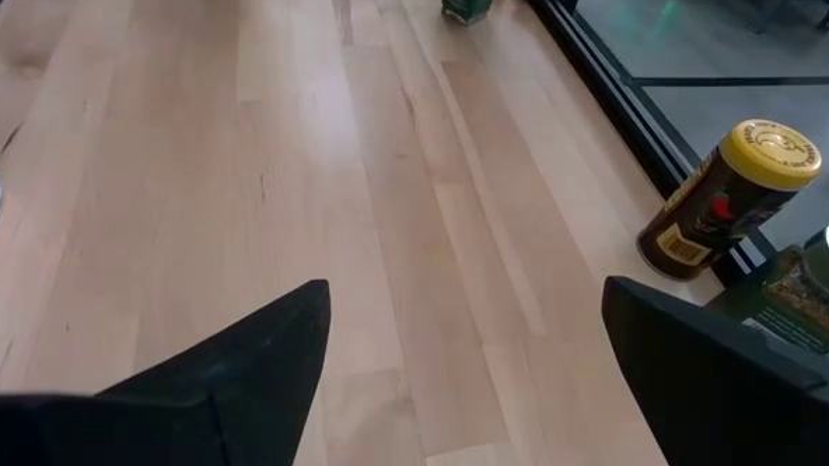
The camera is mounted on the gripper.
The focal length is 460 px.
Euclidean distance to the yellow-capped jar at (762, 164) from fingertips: 23 centimetres.
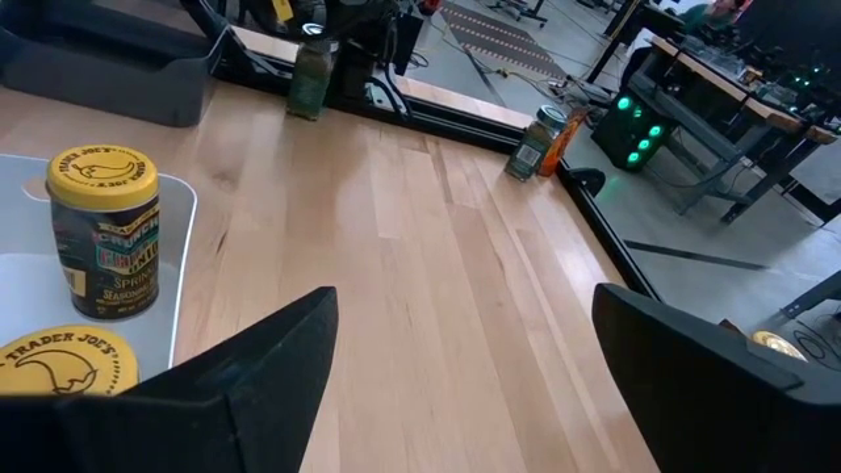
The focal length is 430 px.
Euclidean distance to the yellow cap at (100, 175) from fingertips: 22 centimetres.
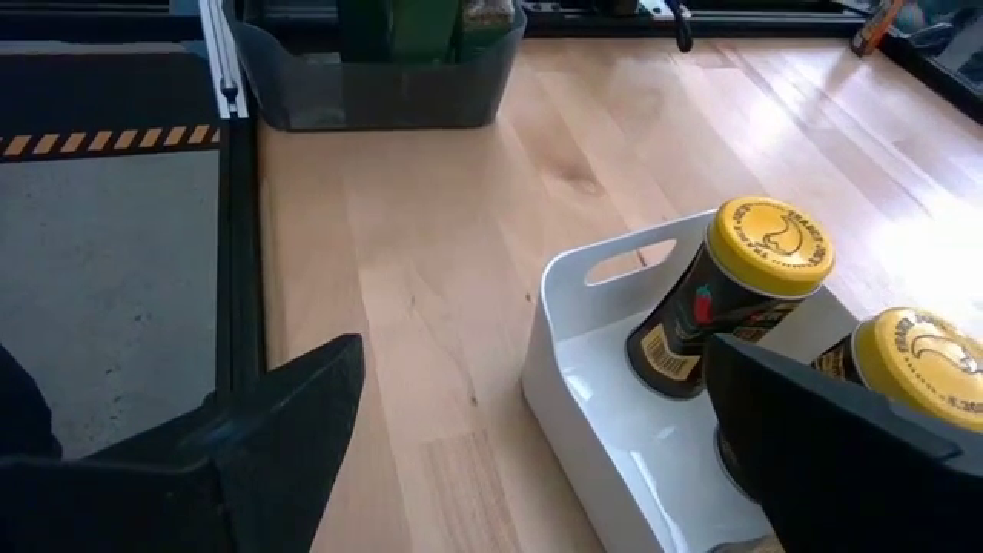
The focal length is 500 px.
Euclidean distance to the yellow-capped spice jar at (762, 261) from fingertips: 13 centimetres.
